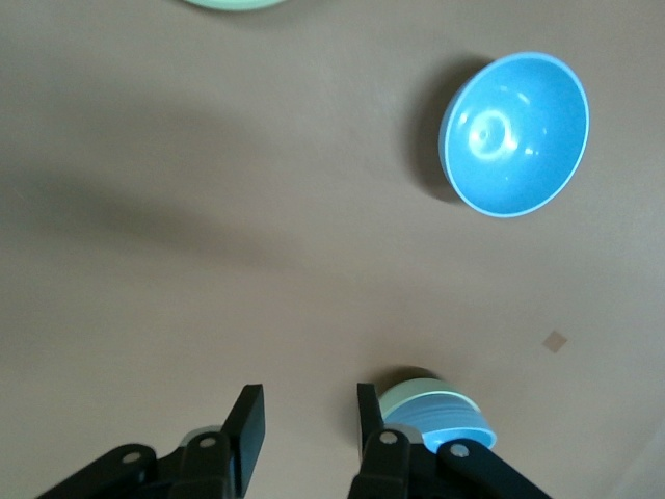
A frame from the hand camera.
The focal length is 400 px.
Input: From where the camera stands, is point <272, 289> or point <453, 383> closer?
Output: point <272, 289>
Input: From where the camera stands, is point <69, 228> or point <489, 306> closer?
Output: point <69, 228>
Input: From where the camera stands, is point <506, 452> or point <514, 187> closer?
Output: point <514, 187>
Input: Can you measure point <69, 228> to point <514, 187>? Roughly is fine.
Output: approximately 410mm
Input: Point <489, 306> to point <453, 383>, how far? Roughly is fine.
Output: approximately 109mm
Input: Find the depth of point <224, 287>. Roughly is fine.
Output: approximately 398mm
